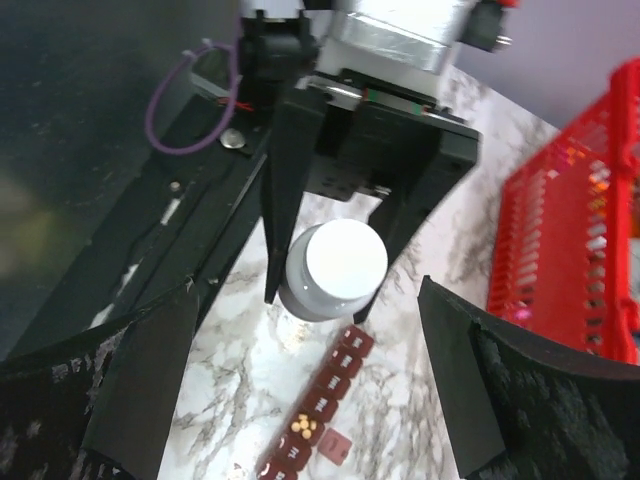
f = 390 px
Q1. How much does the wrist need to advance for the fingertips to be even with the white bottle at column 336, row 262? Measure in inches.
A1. 1.1 in

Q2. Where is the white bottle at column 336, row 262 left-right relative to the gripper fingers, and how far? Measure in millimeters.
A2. 13 mm right

